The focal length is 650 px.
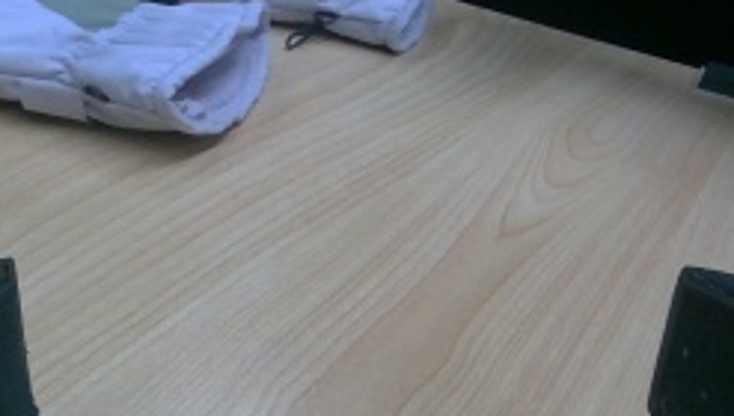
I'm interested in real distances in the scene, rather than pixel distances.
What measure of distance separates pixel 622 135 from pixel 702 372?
0.826 ft

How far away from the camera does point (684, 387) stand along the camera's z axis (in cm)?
9.0

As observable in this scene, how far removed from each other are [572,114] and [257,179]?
171mm

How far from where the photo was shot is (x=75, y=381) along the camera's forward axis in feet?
0.493

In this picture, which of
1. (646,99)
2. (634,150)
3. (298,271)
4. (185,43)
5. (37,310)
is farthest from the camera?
(646,99)

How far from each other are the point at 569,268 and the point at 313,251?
3.39 inches

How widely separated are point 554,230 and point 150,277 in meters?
0.145

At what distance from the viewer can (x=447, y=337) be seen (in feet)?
0.616

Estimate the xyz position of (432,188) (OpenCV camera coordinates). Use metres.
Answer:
(0.024, -0.007, 0.256)

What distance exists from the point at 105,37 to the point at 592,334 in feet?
0.705

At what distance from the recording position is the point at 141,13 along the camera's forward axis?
0.957ft

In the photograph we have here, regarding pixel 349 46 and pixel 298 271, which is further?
pixel 349 46

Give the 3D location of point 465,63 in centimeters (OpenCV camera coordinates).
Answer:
(5.2, -7.8, 37.3)

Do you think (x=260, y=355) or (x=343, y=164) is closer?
(x=260, y=355)

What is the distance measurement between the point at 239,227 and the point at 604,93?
9.05 inches

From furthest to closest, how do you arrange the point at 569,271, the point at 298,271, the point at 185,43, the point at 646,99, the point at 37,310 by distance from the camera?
the point at 646,99 → the point at 185,43 → the point at 569,271 → the point at 298,271 → the point at 37,310

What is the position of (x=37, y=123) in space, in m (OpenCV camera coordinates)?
(-0.136, -0.035, 0.254)

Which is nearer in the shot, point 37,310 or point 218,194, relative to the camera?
point 37,310

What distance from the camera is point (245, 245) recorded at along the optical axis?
0.208 meters

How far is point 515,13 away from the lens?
489mm

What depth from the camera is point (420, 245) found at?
22.3cm

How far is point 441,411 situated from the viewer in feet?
0.538

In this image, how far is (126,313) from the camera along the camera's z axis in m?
0.173
